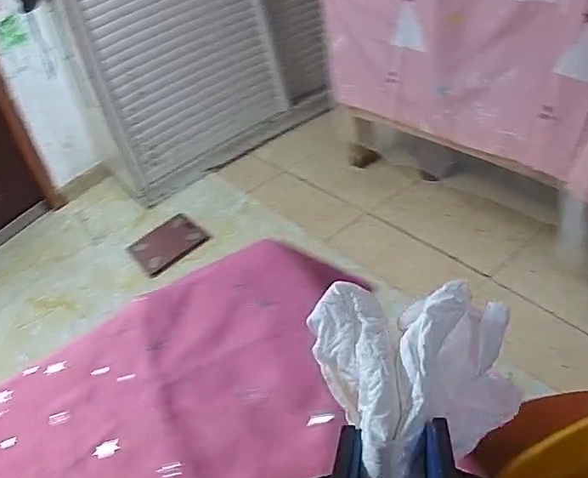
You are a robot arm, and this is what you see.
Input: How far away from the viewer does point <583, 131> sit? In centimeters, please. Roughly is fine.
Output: 107 cm
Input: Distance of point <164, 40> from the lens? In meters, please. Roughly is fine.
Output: 1.90 m
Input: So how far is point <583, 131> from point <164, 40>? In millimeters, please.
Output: 1529 mm
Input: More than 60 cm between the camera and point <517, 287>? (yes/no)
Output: Yes
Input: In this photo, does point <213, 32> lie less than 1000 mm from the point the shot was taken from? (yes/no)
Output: No
